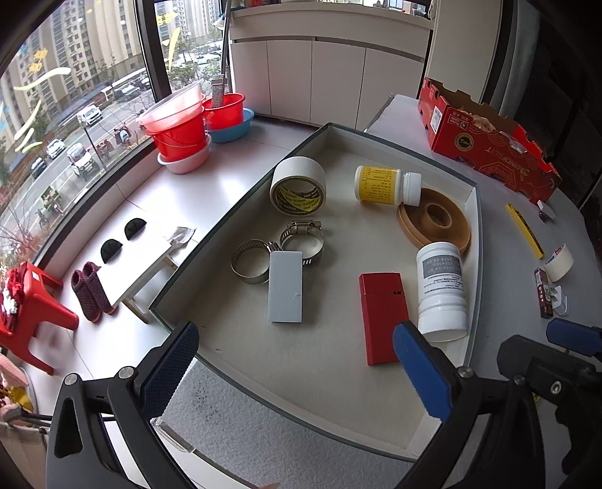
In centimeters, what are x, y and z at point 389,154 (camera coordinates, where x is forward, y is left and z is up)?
(24.8, -11.5, 12.6)

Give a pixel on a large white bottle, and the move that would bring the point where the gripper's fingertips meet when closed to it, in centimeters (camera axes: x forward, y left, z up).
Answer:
[442,288], offset (0.6, -10.3, 1.3)

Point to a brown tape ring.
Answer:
[433,222]

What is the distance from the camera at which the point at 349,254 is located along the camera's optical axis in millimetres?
188

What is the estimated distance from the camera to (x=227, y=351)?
0.147 m

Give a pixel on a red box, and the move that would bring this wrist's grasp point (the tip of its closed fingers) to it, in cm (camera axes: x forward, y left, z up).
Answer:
[383, 318], offset (1.8, -6.1, -0.8)

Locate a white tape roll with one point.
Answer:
[299, 184]

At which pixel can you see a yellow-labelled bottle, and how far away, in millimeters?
[384,185], 186 millimeters

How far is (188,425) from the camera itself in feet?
0.379

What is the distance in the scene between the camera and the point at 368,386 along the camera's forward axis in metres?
0.134

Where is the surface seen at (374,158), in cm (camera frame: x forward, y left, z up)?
(26.2, -10.1, 12.4)

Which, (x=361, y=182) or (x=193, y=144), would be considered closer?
(x=361, y=182)

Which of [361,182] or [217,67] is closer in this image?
[361,182]

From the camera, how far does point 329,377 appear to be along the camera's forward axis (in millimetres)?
139

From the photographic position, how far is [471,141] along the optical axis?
24.9 cm

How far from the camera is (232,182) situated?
3.445 ft

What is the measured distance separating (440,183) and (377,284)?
0.585 ft

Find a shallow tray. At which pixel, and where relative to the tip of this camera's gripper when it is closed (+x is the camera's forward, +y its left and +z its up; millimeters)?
(475,211), offset (60, -195, 84)

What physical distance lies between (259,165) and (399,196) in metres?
1.065

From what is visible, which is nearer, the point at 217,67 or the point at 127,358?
the point at 127,358

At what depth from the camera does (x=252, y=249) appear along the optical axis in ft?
0.616

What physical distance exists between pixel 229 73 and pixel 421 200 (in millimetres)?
1632

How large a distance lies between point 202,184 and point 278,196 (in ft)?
3.334
